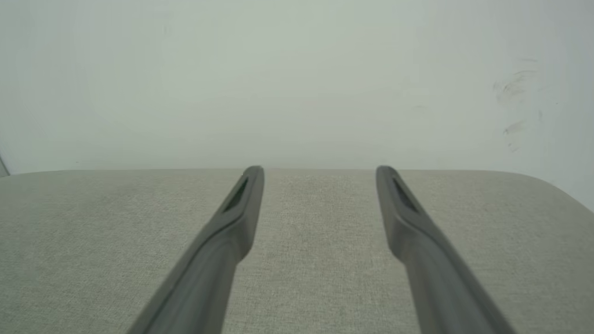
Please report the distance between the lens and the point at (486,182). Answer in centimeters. About 43.3 centimeters.
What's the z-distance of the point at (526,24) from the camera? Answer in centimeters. Estimated at 49.8 centimeters.
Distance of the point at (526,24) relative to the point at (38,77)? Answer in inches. I get 44.7 inches.
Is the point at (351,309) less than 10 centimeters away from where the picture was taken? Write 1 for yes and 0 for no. 0
